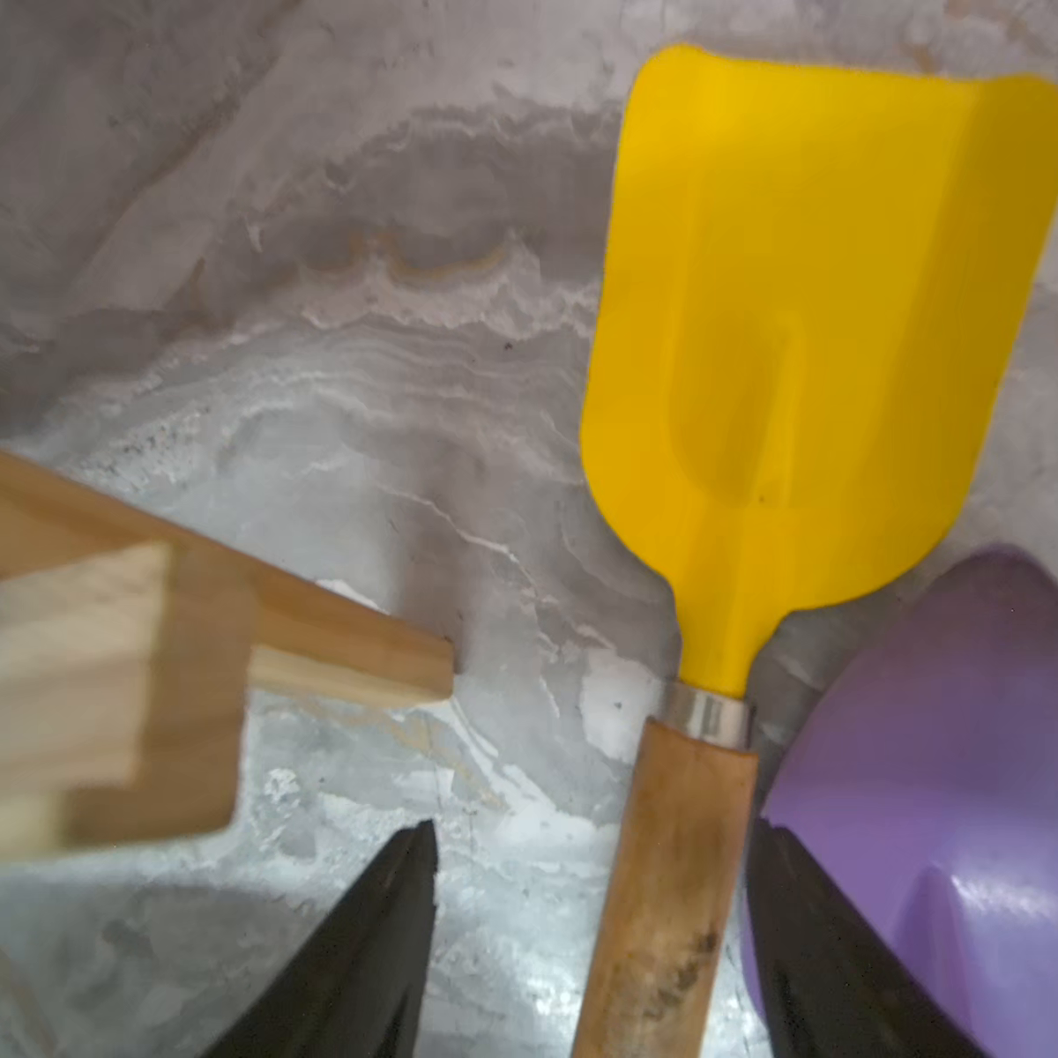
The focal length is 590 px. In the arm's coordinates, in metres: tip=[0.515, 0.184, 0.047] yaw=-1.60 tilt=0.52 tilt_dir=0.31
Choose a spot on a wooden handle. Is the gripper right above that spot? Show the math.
Wooden handle: pixel (665, 880)
Going straight down, the gripper lands at: (614, 818)
Offset right in the image ~ 0.009 m
Offset up in the image ~ -0.007 m
Image right, in the arm's axes = (cos(yaw), sin(yaw)) = (cos(-1.60), sin(-1.60)) = (-0.029, -1.000)
Image up, in the arm's axes = (-sin(yaw), cos(yaw)) = (1.000, -0.029)
Move = offset right * image right + offset up * image up = 0.009 * (-0.029, -1.000) + (-0.007) * (1.000, -0.029) = (-0.007, -0.009) m
Goal = tip + move = (0.515, 0.184) + (-0.007, -0.009) = (0.508, 0.175) m
Distance to move = sqrt((-0.007)**2 + (-0.009)**2) = 0.011 m
Lined up (within 0.02 m)? 0.011 < 0.02, so yes
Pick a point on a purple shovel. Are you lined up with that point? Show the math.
Purple shovel: pixel (976, 778)
Going straight down, the gripper lands at: (614, 818)
Offset right in the image ~ 0.063 m
Offset up in the image ~ 0.010 m
Image right, in the arm's axes = (cos(yaw), sin(yaw)) = (cos(-1.60), sin(-1.60)) = (-0.029, -1.000)
Image up, in the arm's axes = (-sin(yaw), cos(yaw)) = (1.000, -0.029)
Move = offset right * image right + offset up * image up = 0.063 * (-0.029, -1.000) + 0.010 * (1.000, -0.029) = (0.008, -0.063) m
Goal = tip + move = (0.515, 0.184) + (0.008, -0.063) = (0.523, 0.121) m
Distance to move = sqrt(0.008**2 + (-0.063)**2) = 0.064 m
Lined up (within 0.02 m)? 0.064 >= 0.02, so no
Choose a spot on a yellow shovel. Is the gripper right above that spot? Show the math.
Yellow shovel: pixel (811, 349)
Going straight down, the gripper lands at: (614, 818)
Offset right in the image ~ 0.036 m
Offset up in the image ~ 0.081 m
Image right, in the arm's axes = (cos(yaw), sin(yaw)) = (cos(-1.60), sin(-1.60)) = (-0.029, -1.000)
Image up, in the arm's axes = (-sin(yaw), cos(yaw)) = (1.000, -0.029)
Move = offset right * image right + offset up * image up = 0.036 * (-0.029, -1.000) + 0.081 * (1.000, -0.029) = (0.080, -0.038) m
Goal = tip + move = (0.515, 0.184) + (0.080, -0.038) = (0.595, 0.146) m
Distance to move = sqrt(0.080**2 + (-0.038)**2) = 0.089 m
Lined up (within 0.02 m)? 0.089 >= 0.02, so no
